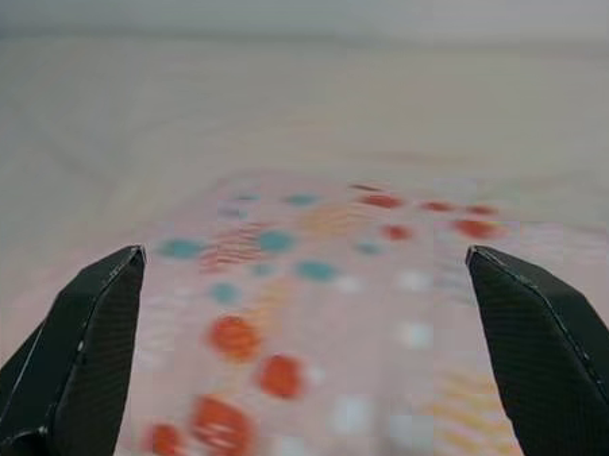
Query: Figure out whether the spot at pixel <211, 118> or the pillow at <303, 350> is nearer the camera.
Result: the pillow at <303, 350>
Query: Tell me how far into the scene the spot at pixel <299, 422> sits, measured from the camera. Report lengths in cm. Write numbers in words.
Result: thirty-two centimetres
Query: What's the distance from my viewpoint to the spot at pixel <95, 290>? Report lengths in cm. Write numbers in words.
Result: nine centimetres
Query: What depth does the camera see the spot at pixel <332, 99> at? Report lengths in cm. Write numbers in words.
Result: eighty-two centimetres
